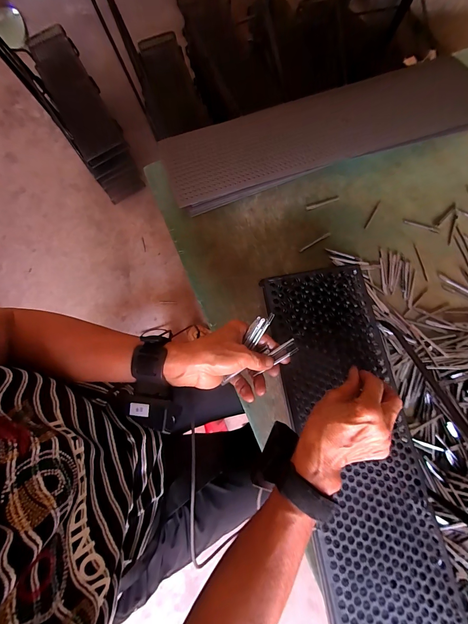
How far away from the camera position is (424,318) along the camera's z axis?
44.8 centimetres

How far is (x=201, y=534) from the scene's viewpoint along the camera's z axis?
441mm

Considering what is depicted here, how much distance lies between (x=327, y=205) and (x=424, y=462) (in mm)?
428

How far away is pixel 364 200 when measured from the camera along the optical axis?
48.0 cm

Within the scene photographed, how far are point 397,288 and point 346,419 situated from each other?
284mm

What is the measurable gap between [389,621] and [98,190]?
1.315 meters

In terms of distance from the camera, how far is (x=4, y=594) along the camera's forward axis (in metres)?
0.176

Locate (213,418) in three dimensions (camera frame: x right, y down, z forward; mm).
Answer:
(-36, 183, 517)

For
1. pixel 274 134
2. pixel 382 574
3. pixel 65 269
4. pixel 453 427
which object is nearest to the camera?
pixel 382 574

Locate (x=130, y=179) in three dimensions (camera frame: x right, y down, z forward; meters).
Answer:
(-0.389, -0.508, 0.962)

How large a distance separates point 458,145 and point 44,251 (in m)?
1.331

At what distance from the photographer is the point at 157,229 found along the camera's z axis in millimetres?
1068

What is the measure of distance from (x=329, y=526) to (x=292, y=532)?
0.097 metres

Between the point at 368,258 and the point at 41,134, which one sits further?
the point at 41,134

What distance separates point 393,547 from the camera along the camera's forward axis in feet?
1.128

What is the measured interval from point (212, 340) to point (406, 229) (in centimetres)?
42.2

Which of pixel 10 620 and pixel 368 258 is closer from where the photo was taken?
pixel 10 620

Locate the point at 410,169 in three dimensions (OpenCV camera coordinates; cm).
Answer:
(34.5, -28.5, 49.1)

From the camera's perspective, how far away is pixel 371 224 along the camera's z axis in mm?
470

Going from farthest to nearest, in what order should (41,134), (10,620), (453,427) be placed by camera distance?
(41,134)
(453,427)
(10,620)

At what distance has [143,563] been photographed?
0.365 meters

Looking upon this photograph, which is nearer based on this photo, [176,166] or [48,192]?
[176,166]

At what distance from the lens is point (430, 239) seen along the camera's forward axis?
0.468 metres
